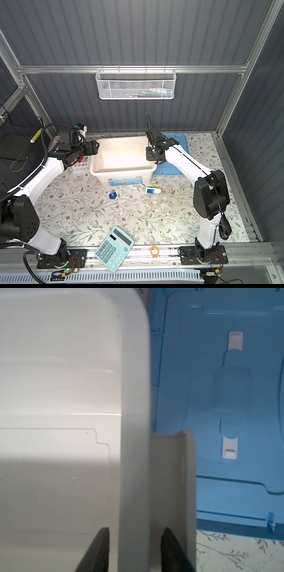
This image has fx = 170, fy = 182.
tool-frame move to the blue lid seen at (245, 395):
Right by 5.9 inches, up by 1.3 inches, forward by 6.6 inches.
